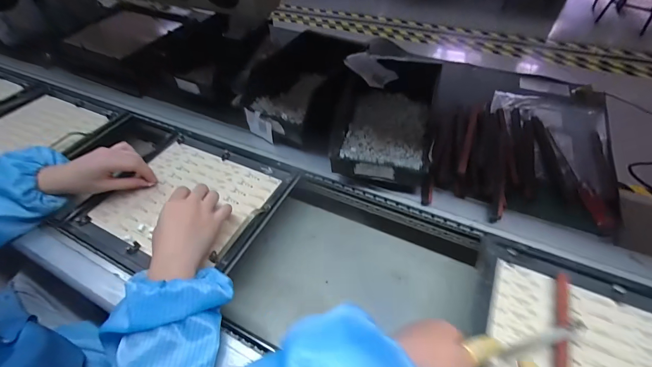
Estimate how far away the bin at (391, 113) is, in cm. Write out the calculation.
Endpoints: (397, 57), (379, 182)
Real size ~ 21.8 cm
Size in pixels = sqrt((397 - 379)**2 + (182 - 57)**2) = 126 px
Focal length ~ 310 px
Distance = focal length * real size / size in pixels = 310 * 21.8 / 126 = 53.6 cm
